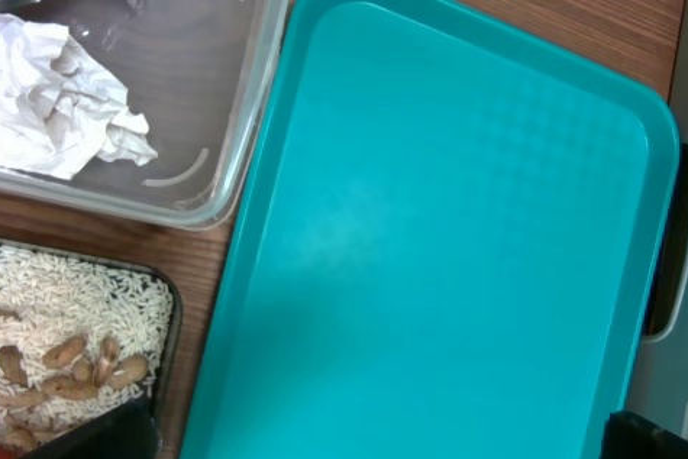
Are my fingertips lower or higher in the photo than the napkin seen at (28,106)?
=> lower
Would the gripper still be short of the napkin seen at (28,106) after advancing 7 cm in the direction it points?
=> yes
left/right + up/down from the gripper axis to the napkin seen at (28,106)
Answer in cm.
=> left 16.1 cm; up 4.2 cm
